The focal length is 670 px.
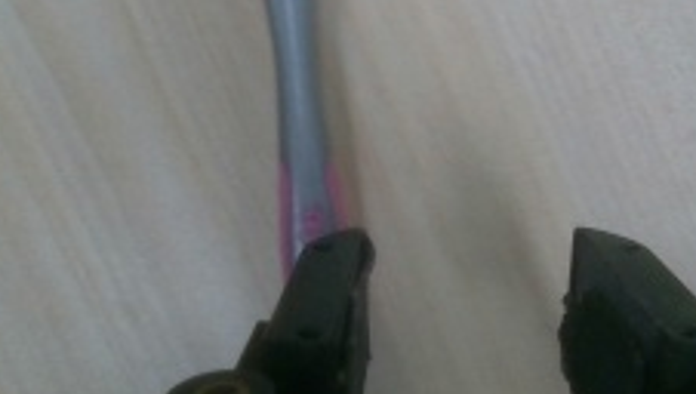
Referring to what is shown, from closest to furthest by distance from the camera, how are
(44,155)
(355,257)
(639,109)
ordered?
(355,257) < (639,109) < (44,155)

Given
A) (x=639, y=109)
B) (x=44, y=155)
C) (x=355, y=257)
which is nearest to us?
(x=355, y=257)

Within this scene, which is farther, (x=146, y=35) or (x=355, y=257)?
(x=146, y=35)

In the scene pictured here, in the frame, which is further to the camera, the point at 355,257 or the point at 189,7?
the point at 189,7

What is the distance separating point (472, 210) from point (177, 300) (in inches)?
2.70

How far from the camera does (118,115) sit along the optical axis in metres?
0.149

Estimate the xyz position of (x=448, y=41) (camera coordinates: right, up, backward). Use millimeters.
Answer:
(20, 31, -136)

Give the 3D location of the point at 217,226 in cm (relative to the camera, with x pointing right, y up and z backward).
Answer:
(-2.8, -0.7, -14.9)

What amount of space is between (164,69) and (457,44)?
6.1 centimetres

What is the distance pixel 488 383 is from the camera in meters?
0.144

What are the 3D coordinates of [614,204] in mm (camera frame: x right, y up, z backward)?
(55, -2, -135)

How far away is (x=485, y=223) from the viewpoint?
0.140m

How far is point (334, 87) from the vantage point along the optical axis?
5.58 inches

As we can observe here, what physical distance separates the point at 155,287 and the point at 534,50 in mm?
96

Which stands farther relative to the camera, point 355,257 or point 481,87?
point 481,87

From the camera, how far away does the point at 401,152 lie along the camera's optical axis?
0.461 ft

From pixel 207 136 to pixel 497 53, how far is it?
0.206 ft

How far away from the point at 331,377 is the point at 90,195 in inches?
3.85

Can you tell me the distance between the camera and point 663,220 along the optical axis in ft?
0.438

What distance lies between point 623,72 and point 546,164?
0.024 m

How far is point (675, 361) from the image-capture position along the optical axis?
0.068 m

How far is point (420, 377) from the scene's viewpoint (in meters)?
0.147

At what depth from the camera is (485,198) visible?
139mm
